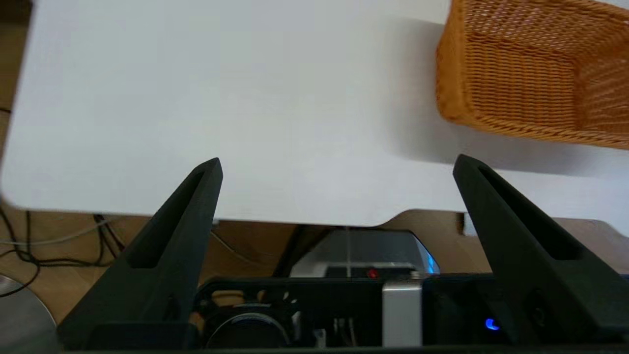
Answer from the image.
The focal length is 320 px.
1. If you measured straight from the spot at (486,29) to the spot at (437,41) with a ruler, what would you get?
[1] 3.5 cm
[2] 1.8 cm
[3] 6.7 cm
[3]
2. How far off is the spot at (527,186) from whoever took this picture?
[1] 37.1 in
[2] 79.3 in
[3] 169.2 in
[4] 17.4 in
[4]
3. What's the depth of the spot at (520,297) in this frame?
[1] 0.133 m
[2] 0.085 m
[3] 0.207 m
[2]
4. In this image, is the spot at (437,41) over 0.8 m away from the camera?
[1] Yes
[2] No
[2]
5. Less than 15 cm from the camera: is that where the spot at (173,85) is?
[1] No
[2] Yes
[1]
